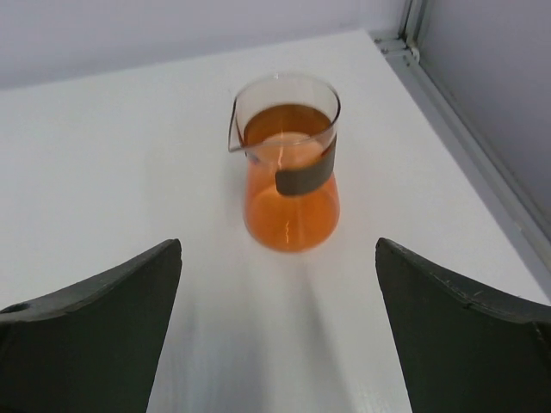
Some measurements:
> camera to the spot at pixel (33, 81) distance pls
around 49.4 centimetres
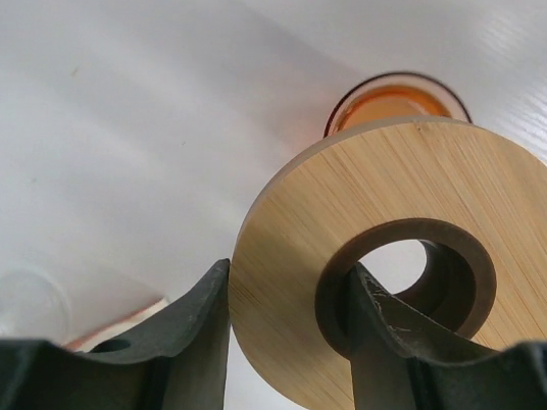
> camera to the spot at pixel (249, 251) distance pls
around 13.1 centimetres
